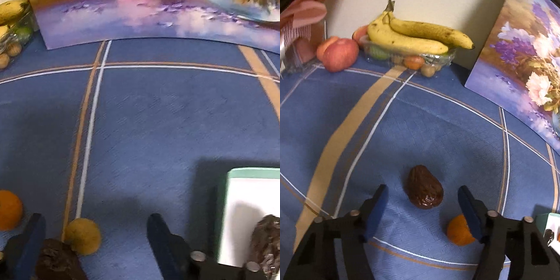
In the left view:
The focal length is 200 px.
What's the distance from my viewpoint to the point at (174, 147)?
1) 6.5 inches 2) 3.3 inches 3) 1.7 inches 4) 12.9 inches
=> 1
is the point at (56, 14) behind the white tray at pixel (258, 189) depth-wise
1) Yes 2) No
=> 1
Guess how far the point at (22, 226) is from the lens.
1) 5.3 inches 2) 52.5 inches 3) 24.5 inches 4) 11.4 inches
=> 1
What's the z-distance of the point at (197, 66) from the camera?
1) 4.9 inches 2) 8.7 inches 3) 1.5 inches 4) 2.7 inches
=> 2
What's the depth to the point at (174, 168)?
1) 26.4 inches 2) 3.0 inches 3) 12.8 inches 4) 6.2 inches
=> 4
which of the point at (177, 76) and the point at (195, 157) does the camera see from farther away
1) the point at (177, 76) 2) the point at (195, 157)
=> 1
